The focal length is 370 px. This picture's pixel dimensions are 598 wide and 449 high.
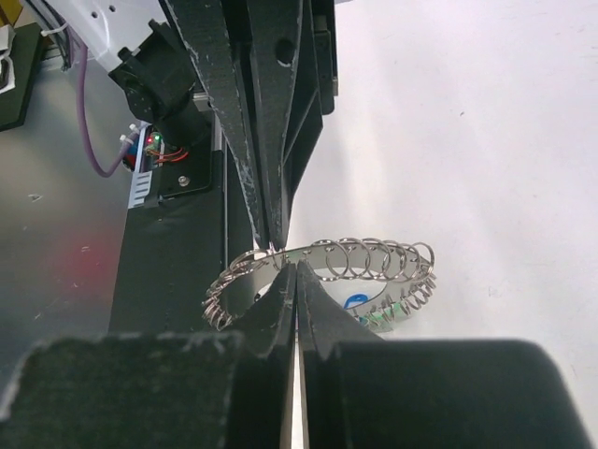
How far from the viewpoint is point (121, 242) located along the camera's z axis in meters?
0.45

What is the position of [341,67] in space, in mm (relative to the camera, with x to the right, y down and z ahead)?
(60, -234, 526)

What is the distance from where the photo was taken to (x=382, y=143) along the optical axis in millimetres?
446

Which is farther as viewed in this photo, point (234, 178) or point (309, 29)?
point (234, 178)

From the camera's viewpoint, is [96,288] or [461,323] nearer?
[461,323]

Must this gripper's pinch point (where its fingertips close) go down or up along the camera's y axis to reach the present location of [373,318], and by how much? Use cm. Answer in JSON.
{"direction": "down", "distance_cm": 6.6}

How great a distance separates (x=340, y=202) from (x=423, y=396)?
1.284 ft

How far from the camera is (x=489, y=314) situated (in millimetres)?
331

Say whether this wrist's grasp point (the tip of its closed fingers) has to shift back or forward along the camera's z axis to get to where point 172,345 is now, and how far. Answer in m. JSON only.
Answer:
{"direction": "back", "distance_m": 0.116}

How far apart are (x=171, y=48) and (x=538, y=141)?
415mm

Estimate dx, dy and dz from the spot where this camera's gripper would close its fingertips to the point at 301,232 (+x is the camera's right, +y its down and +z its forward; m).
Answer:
(0.003, -0.014, 0.260)

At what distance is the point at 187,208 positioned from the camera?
44.9 cm

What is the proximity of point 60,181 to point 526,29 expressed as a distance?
68.2 cm

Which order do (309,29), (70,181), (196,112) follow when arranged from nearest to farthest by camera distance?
1. (309,29)
2. (196,112)
3. (70,181)

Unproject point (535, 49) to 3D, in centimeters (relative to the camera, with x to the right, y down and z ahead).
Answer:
(30.6, -23.4, 46.8)

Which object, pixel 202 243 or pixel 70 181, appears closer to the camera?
pixel 202 243

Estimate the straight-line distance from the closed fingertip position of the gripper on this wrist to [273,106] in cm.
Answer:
6.7

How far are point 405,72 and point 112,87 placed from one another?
18.78 inches

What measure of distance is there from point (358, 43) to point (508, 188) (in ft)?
1.03

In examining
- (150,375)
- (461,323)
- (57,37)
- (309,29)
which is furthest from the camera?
(57,37)

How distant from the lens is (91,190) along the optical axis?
500mm

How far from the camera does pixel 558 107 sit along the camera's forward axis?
0.42 m

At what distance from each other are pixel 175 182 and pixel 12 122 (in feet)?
1.16

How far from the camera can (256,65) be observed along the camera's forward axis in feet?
0.46

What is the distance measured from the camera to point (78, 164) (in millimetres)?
530

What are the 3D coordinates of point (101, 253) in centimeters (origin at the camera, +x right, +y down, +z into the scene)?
(-24.4, 2.9, 44.5)

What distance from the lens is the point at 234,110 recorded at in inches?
5.75
